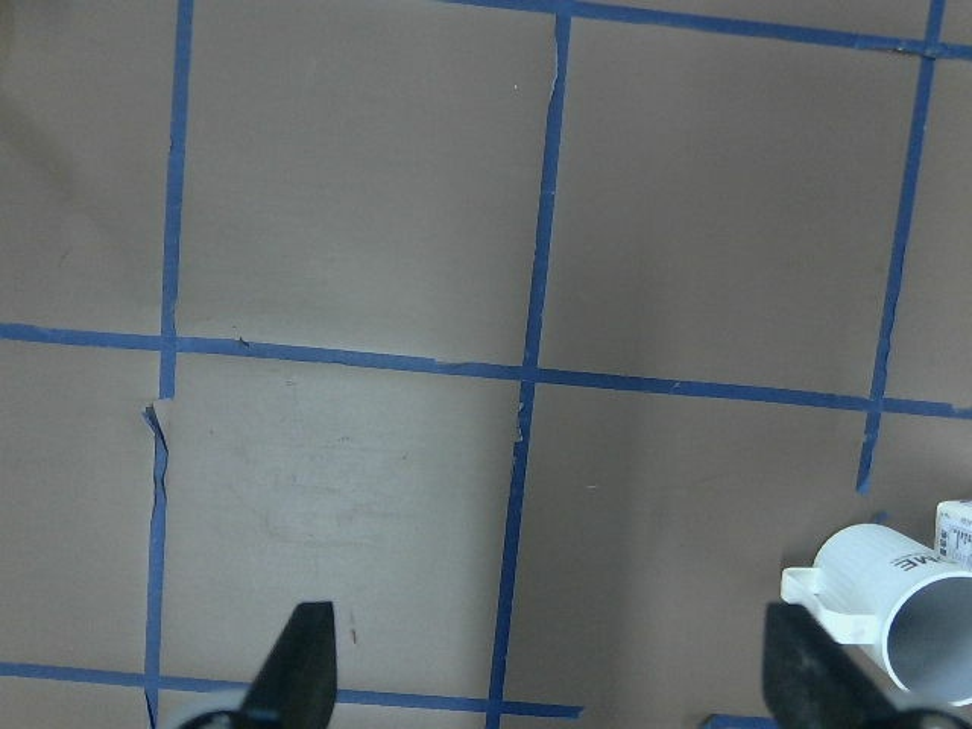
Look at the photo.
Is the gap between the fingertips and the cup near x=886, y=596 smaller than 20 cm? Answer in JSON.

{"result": false}

